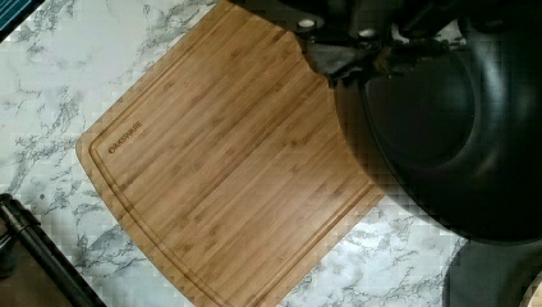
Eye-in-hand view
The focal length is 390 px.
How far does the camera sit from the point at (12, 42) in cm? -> about 52.6 cm
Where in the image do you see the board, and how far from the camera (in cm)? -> (224, 159), 44.9 cm
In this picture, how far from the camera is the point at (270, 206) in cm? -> about 43.7 cm
